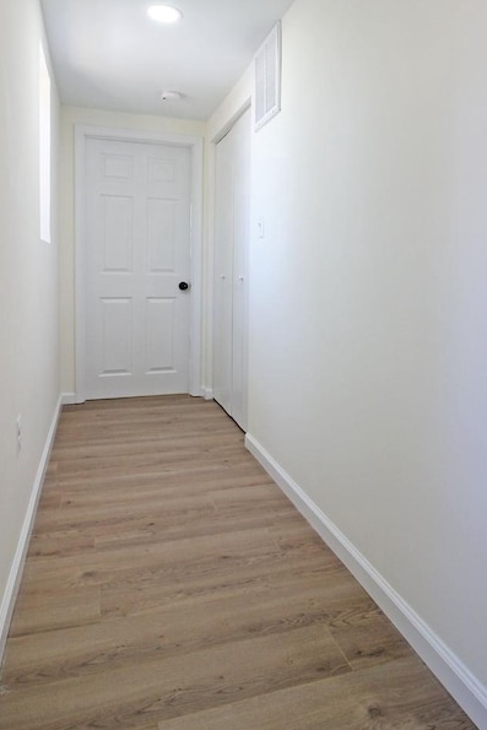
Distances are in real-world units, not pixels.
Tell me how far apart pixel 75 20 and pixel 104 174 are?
175 centimetres

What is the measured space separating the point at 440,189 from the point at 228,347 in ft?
9.24

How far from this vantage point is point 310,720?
1416 millimetres

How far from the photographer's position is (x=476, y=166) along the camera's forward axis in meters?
1.16

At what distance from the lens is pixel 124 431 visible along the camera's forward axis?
3.77 m

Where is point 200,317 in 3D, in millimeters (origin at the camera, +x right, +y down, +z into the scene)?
(-370, -463, 4659)

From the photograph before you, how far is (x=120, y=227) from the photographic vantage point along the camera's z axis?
445 cm

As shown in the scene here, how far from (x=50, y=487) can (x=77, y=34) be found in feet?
8.20

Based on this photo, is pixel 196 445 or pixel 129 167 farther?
pixel 129 167

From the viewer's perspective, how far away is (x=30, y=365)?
2345 millimetres

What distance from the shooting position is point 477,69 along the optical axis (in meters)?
1.12

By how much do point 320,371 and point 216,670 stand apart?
43.9 inches

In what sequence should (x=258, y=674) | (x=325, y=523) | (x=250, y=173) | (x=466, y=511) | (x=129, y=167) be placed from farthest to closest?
(x=129, y=167) > (x=250, y=173) > (x=325, y=523) > (x=258, y=674) > (x=466, y=511)

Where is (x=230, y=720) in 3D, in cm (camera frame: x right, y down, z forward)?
(-2, 88, 143)

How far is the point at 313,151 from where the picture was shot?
2.14 meters

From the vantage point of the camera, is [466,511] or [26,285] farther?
[26,285]

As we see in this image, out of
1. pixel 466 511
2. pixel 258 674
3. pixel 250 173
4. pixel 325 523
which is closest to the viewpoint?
pixel 466 511

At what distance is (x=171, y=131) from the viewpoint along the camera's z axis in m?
4.35

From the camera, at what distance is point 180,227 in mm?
4574

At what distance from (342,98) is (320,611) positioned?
1.86 metres

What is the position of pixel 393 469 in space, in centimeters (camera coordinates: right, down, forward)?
(49, 33, 167)

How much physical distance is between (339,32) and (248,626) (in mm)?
2175
